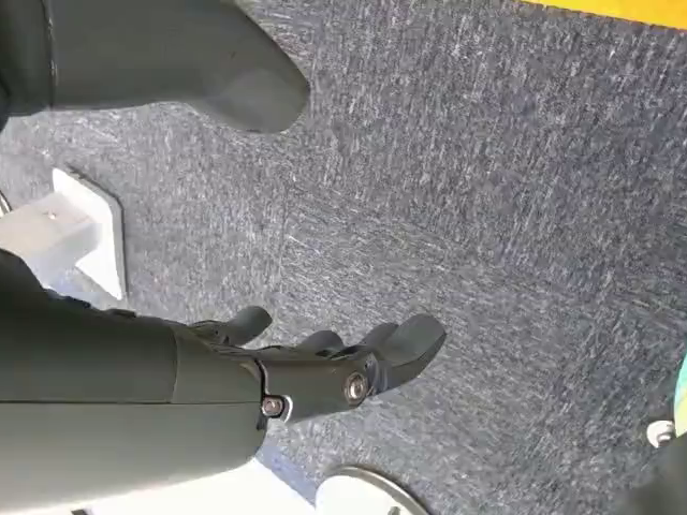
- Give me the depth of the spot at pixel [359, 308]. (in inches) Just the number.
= 32.5
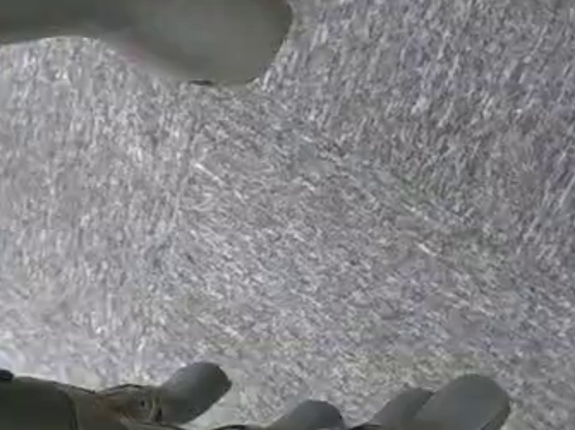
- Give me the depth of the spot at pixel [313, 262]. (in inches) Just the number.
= 31.6
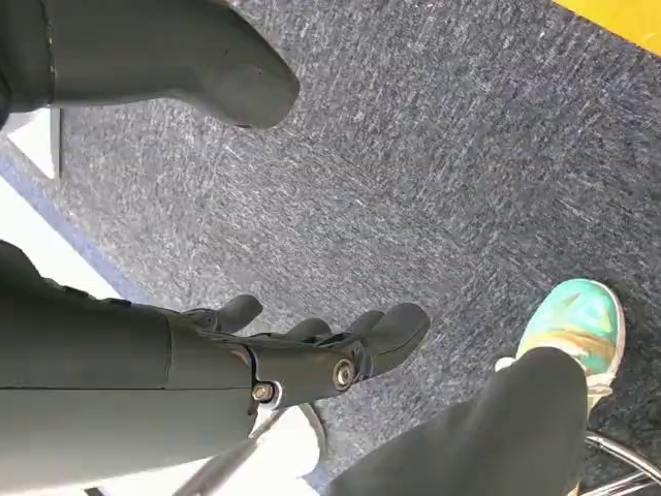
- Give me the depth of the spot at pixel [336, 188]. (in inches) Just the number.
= 29.4
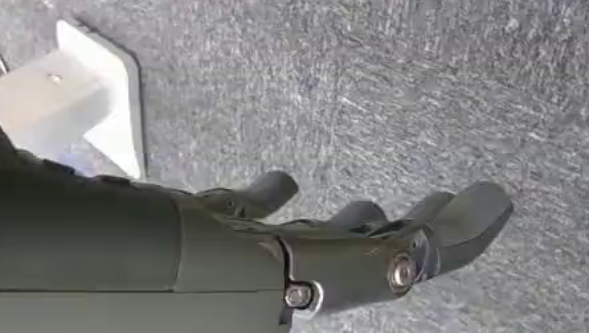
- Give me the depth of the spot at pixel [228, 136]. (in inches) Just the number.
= 42.6
